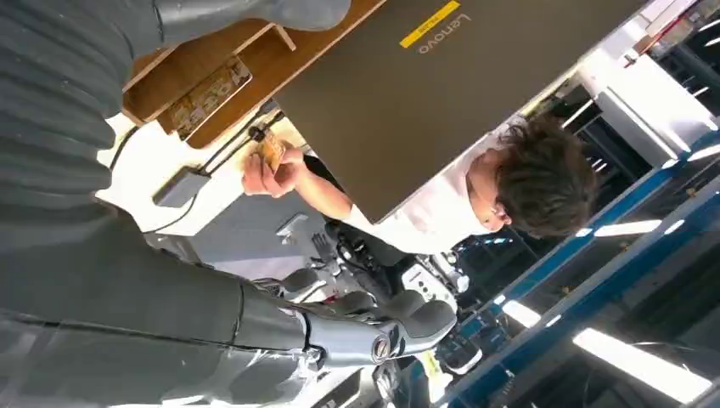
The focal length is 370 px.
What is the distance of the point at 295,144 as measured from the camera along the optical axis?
66.7 centimetres

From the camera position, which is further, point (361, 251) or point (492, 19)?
point (361, 251)

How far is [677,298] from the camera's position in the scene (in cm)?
334.5

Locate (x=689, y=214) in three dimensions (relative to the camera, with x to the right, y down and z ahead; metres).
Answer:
(3.630, 0.085, 4.016)

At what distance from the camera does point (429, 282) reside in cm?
213.9

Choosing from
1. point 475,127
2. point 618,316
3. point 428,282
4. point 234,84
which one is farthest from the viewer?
point 618,316

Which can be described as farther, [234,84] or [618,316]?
[618,316]

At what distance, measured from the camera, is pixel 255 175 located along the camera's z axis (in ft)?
1.948

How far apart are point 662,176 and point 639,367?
15.829ft

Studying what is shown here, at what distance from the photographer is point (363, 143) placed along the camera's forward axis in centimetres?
35.5

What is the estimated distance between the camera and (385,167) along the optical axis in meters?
0.338

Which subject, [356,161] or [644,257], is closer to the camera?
[356,161]

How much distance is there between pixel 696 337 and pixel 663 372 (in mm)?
898

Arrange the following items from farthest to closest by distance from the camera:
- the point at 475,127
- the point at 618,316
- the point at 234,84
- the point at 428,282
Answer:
the point at 618,316
the point at 428,282
the point at 475,127
the point at 234,84

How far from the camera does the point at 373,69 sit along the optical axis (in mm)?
387

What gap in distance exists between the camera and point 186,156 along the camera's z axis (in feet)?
1.598

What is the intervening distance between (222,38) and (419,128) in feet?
0.611

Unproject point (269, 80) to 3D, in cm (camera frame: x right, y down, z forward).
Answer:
(-6.1, -8.5, 24.7)

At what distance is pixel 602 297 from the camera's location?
4.096m

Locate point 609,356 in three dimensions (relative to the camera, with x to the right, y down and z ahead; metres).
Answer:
(1.997, 1.202, 2.919)

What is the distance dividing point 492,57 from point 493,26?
0.128 feet

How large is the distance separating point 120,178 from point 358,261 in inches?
71.81

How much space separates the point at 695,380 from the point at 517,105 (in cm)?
274.4
